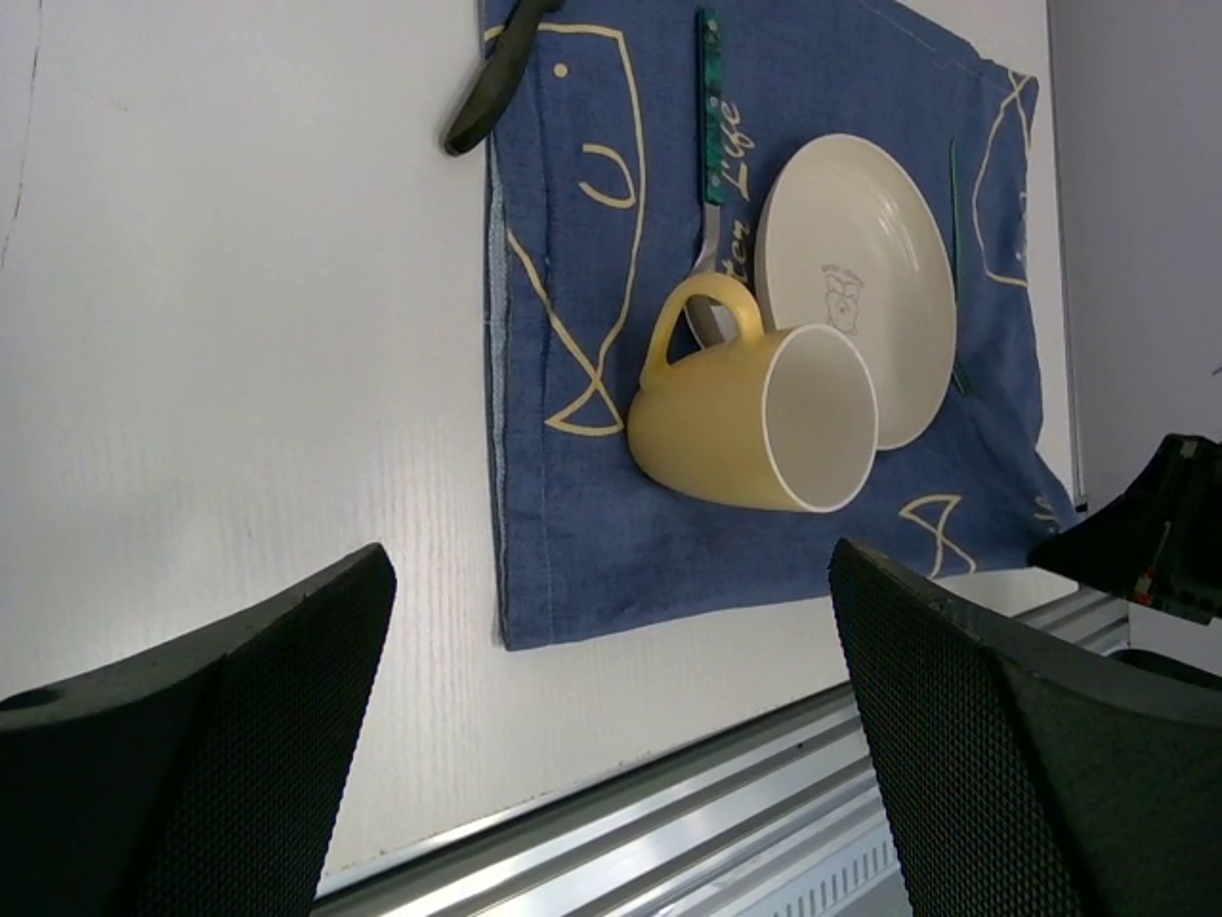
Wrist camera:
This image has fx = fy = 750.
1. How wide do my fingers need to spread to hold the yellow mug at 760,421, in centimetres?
11.5 centimetres
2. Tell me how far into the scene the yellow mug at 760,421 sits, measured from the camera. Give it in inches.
11.9 inches from the camera.
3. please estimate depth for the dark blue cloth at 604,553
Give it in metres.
It's roughly 0.360 metres from the lens.
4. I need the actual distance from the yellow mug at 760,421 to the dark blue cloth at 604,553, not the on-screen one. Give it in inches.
Straight line: 4.1 inches.
